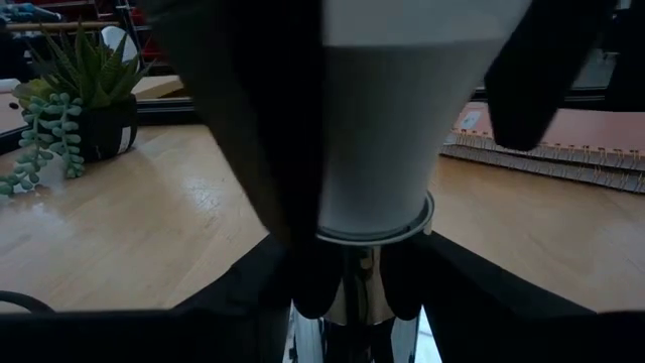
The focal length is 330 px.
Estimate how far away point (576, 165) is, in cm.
23.6
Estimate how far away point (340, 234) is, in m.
0.077
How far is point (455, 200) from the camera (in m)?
0.234
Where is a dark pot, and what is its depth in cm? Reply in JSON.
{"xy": [108, 122], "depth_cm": 32.1}
